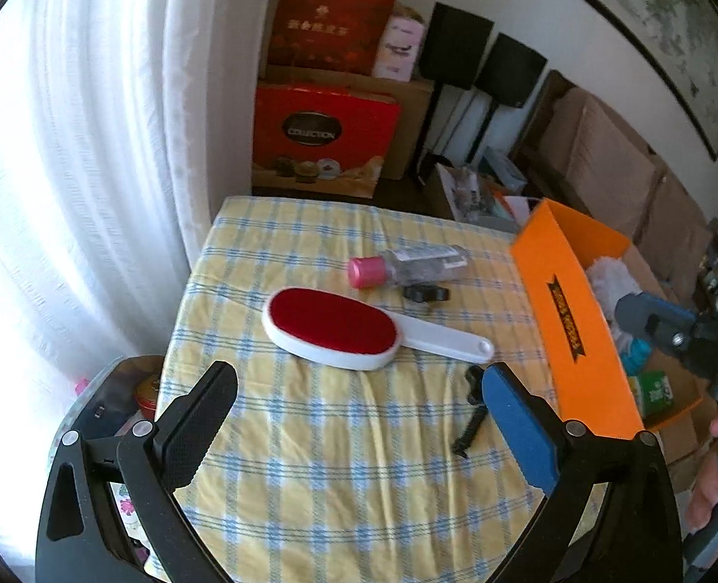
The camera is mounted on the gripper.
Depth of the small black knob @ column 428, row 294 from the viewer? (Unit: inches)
Approx. 10.1 in.
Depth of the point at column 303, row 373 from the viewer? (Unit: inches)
Approx. 8.6 in.
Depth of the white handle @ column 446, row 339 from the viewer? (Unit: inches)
Approx. 9.6 in.
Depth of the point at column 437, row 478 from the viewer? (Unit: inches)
Approx. 7.3 in.
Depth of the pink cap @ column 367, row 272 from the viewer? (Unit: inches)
Approx. 10.0 in.
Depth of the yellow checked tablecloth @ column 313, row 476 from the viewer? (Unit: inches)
Approx. 6.8 in.
